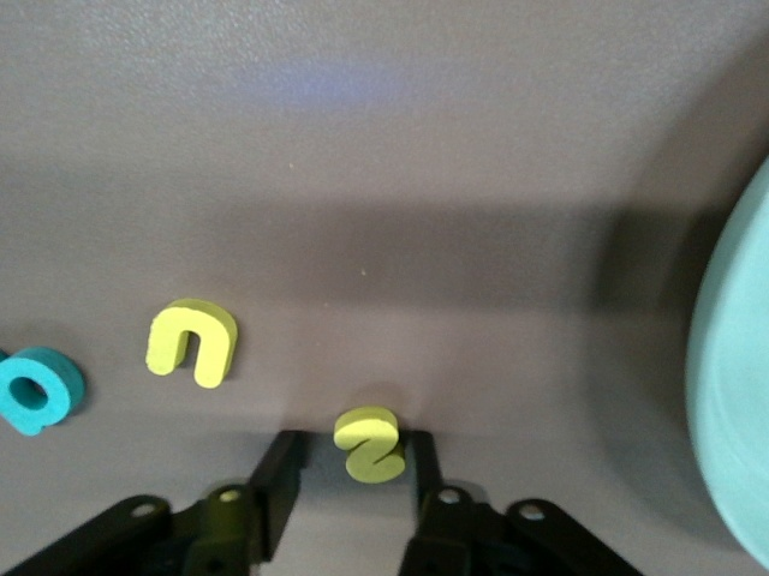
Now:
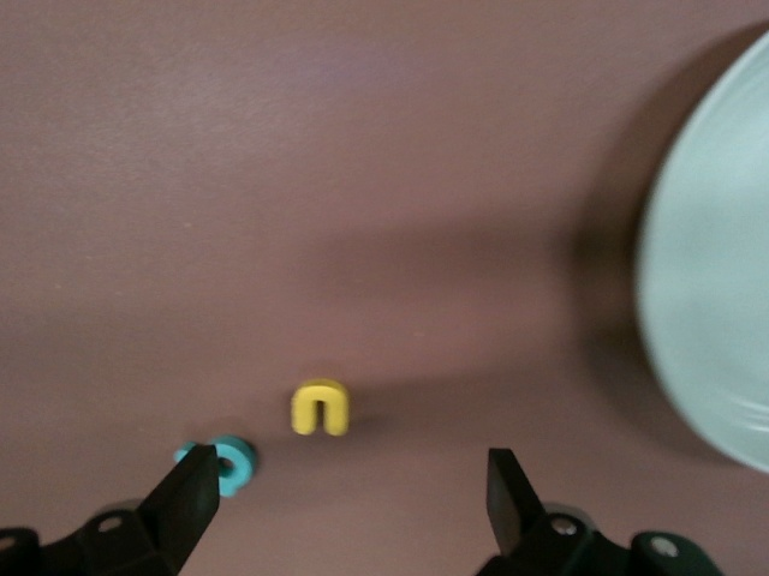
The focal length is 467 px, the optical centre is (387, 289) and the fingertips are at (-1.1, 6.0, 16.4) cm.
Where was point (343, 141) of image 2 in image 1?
out of view
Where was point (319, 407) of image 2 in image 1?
[189, 342]
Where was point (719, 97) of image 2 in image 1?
out of view
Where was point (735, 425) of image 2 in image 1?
[754, 505]
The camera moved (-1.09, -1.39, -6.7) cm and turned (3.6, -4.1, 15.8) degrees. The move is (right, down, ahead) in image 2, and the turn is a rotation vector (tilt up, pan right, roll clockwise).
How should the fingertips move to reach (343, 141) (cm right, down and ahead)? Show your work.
Match in image 1: out of view, so can't triangulate
Depth ~ 18.6 cm
Right of the camera = (x - centre x) * depth / focal length = (343 - 387) * 18.6 / 467 = -1.8 cm
Down from the camera = (y - centre y) * depth / focal length = (141 - 289) * 18.6 / 467 = -5.9 cm
From the fingertips = (right, down, depth) - fingertips = (-1.8, -5.9, 18.6) - (-1.1, 6.0, 16.4) = (-0.7, -11.9, 2.2) cm
Is that point where the fingertips would close? no
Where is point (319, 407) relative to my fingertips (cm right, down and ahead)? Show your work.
Match in image 1: (189, 342)
Lens distortion: small
Corrected for the turn = (189, 342) rotated by (-3.6, 4.1, -15.8) degrees = (250, 417)
Parallax in x = 250 - 319 = -69 px
Pixels from centre = 250 - 387 = -137 px
Depth = (focal length * move right - pixels from centre * move ahead) / parallax = (467 * (-1.09) - (-137) * (-6.7)) / (-69) = (-509.03 - 917.9) / (-69) = -1426.93 / (-69) = 20.7 cm
Right of the camera = (x - centre x) * depth / focal length = (319 - 387) * 20.7 / 467 = -3.0 cm
Down from the camera = (y - centre y) * depth / focal length = (407 - 289) * 20.7 / 467 = 5.2 cm
From the fingertips = (right, down, depth) - fingertips = (-3.0, 5.2, 20.7) - (-1.1, 6.0, 16.4) = (-1.9, -0.8, 4.3) cm
Is that point where the fingertips would close? no
